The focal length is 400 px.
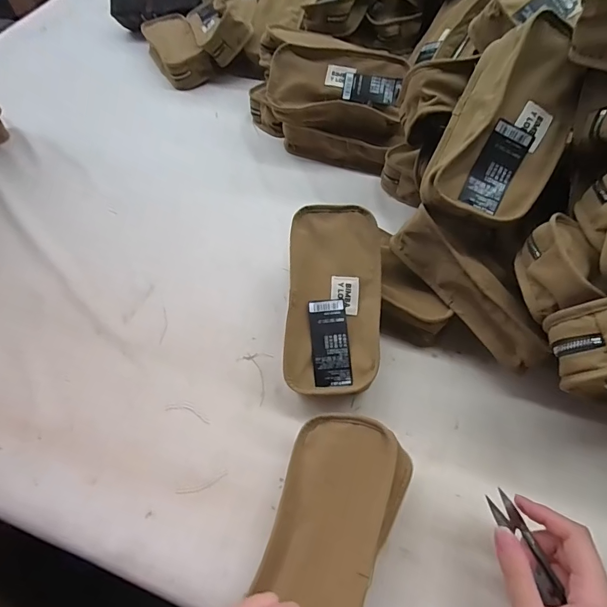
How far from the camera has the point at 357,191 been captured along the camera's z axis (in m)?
0.57

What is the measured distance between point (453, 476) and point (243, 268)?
333mm

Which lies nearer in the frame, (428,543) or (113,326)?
(428,543)

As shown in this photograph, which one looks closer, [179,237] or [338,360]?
[338,360]

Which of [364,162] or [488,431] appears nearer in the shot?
[488,431]

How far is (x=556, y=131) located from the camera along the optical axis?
0.36 metres

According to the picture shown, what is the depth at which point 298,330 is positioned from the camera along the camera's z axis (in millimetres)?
381

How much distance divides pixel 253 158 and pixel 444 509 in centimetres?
52.8

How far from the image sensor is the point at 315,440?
0.34 m

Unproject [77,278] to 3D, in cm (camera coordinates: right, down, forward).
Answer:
(-28.5, -3.2, 49.5)

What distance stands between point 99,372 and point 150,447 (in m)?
0.11

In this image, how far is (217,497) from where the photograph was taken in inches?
14.26

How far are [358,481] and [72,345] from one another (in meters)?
0.35

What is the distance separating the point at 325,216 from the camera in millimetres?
410

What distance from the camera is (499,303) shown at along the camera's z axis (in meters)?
0.36

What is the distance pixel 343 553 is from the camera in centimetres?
27.0

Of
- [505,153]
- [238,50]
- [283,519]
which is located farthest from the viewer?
[238,50]

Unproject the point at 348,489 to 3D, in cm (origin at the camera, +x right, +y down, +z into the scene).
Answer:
(3.4, 13.7, 29.6)

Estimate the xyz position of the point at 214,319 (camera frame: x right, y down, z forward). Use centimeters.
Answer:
(-10.6, 1.9, 46.9)

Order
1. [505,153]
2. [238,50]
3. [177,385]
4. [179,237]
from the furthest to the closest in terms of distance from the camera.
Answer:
[238,50]
[179,237]
[177,385]
[505,153]

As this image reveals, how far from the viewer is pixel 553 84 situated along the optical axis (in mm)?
352

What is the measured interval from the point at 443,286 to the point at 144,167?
0.48m

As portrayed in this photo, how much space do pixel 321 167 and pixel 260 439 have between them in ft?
1.35
